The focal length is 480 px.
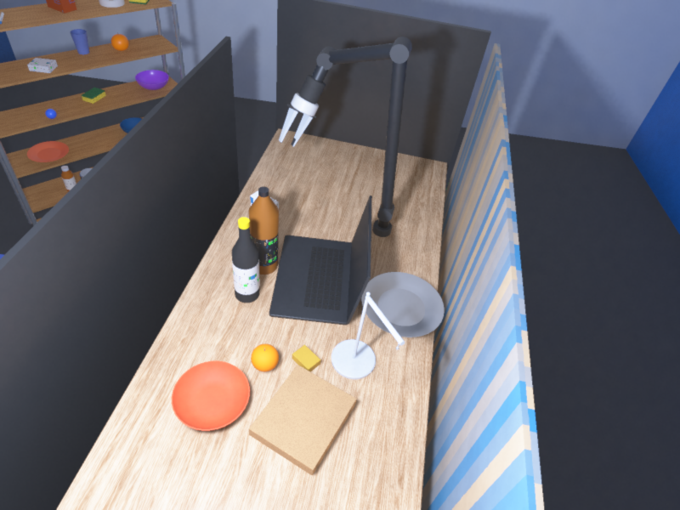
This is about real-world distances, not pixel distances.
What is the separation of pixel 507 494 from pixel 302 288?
918mm

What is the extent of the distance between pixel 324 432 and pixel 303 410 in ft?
0.248

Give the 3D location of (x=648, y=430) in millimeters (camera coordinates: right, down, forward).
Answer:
(1310, 746, 2045)

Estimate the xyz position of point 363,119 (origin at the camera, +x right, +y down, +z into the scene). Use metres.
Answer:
(0.100, -0.581, 2.062)

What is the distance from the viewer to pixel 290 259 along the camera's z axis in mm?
1596

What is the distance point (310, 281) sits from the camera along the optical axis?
153.6 cm

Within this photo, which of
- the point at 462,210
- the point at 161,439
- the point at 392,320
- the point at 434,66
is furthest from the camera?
the point at 434,66

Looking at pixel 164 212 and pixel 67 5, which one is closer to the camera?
pixel 164 212

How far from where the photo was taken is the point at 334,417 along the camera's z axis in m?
1.198

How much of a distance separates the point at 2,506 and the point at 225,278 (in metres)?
0.793

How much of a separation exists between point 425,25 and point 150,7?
120.0cm

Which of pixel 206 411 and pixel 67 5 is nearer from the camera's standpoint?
pixel 206 411

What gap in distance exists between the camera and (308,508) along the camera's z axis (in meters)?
1.079

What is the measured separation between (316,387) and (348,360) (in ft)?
0.442

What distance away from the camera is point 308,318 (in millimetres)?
1435

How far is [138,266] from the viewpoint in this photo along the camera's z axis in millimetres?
1602

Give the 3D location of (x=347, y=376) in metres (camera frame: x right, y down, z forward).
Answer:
(0.020, 0.330, 1.312)

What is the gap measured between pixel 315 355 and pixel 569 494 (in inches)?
48.46

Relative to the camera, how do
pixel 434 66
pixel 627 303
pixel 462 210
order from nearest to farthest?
pixel 462 210 < pixel 434 66 < pixel 627 303

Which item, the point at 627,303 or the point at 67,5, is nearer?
the point at 67,5

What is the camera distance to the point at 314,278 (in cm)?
154.8

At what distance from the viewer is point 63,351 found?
128.7 cm

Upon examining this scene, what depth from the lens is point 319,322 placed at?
144.3 centimetres
